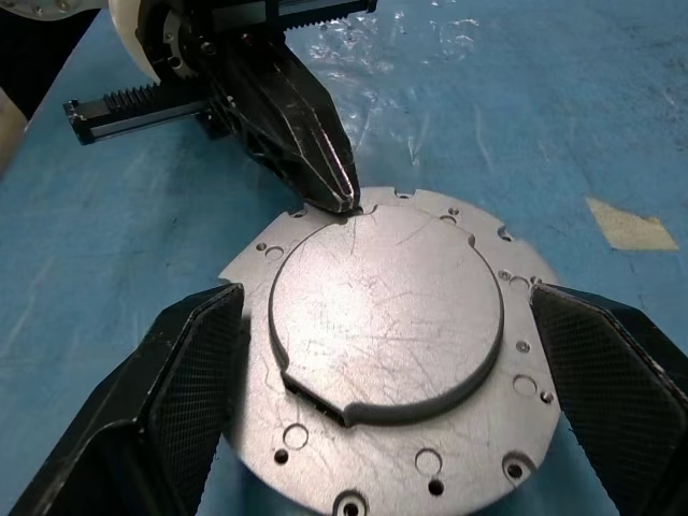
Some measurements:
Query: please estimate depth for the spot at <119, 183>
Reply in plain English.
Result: The camera is separated from the spot at <119, 183> by 7.8 in.
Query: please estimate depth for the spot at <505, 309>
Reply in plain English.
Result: The camera is separated from the spot at <505, 309> by 4.1 in.
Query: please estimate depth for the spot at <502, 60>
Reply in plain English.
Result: The camera is separated from the spot at <502, 60> by 9.8 in.
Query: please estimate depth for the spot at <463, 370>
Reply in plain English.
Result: The camera is separated from the spot at <463, 370> by 3.3 in.
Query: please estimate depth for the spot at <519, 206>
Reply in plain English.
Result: The camera is separated from the spot at <519, 206> by 7.0 in.
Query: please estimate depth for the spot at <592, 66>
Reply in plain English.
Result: The camera is separated from the spot at <592, 66> by 9.5 in.
